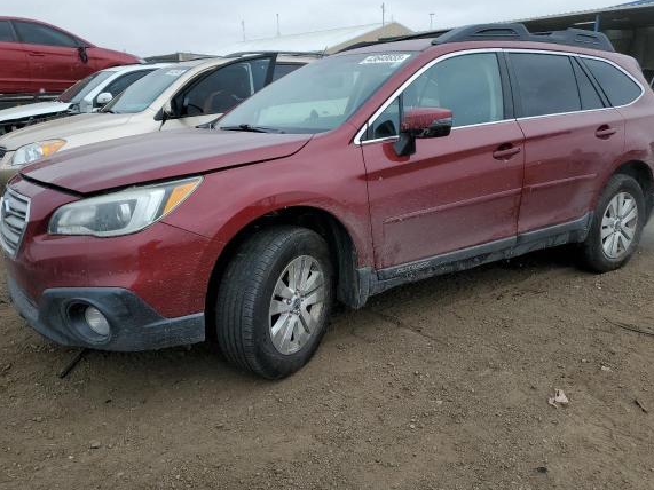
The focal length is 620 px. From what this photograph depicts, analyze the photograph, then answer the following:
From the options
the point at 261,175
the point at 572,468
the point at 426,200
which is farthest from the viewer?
the point at 426,200

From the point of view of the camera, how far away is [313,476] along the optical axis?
243 cm

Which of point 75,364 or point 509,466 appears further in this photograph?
point 75,364

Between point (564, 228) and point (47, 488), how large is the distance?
3.51 meters

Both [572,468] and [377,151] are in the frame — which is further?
[377,151]

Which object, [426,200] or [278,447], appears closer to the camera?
[278,447]

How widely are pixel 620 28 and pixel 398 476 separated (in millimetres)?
16917

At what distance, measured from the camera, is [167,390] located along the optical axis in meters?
3.07

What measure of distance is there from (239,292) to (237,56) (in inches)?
188

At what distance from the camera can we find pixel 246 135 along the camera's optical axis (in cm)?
335

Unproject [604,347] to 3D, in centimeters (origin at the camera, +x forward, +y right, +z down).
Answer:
(347, 156, 58)

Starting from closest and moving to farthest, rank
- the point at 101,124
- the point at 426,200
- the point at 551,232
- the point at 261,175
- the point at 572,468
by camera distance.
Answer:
1. the point at 572,468
2. the point at 261,175
3. the point at 426,200
4. the point at 551,232
5. the point at 101,124

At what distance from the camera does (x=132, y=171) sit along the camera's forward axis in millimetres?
2746

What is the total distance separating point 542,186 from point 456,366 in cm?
149

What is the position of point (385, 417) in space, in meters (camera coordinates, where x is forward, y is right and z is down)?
(2.82, 0.27, 0.79)

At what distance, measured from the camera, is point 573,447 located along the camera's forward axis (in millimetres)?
2594

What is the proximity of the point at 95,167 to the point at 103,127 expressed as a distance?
360 centimetres

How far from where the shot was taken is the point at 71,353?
3.45 m

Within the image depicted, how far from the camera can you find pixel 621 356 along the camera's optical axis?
11.0 ft

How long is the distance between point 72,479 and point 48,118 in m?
7.31

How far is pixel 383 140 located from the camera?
3.31 meters

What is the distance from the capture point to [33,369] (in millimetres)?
3309

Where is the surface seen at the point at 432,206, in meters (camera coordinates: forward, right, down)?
(3.48, 0.60, -0.22)
